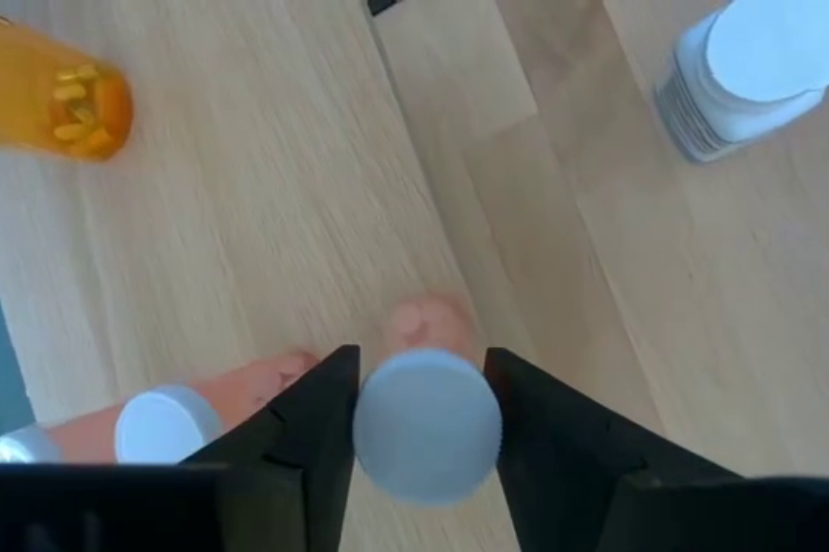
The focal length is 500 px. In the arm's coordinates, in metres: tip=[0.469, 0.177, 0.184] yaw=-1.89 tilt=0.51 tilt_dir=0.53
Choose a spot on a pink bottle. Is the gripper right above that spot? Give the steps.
Pink bottle: pixel (424, 417)
Going straight down, the gripper lands at: (425, 370)
Offset right in the picture ~ 0.006 m
Offset up in the picture ~ -0.004 m
Picture right, in the arm's axes = (cos(yaw), sin(yaw)) = (cos(-1.89), sin(-1.89)) = (-0.314, -0.949)
Picture up, in the arm's axes = (-sin(yaw), cos(yaw)) = (0.949, -0.314)
Move = offset right * picture right + offset up * picture up = 0.006 * (-0.314, -0.949) + (-0.004) * (0.949, -0.314) = (-0.006, -0.004) m
New position = tip + move = (0.469, 0.177) + (-0.006, -0.004) = (0.463, 0.173) m
Length of the move = sqrt((-0.006)**2 + (-0.004)**2) = 0.007 m
Lined up (within 0.02 m)? 0.007 < 0.02, so yes
